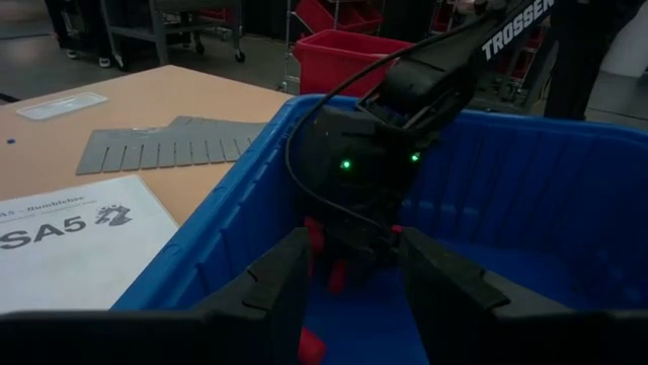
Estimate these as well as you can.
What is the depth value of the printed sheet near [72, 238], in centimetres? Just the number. 42.2
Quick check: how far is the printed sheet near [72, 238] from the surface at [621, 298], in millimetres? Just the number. 644
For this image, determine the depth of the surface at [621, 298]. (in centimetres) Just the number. 33.7
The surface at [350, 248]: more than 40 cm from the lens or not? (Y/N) N
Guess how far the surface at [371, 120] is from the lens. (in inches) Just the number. 11.8
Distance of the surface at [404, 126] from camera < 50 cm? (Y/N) Y
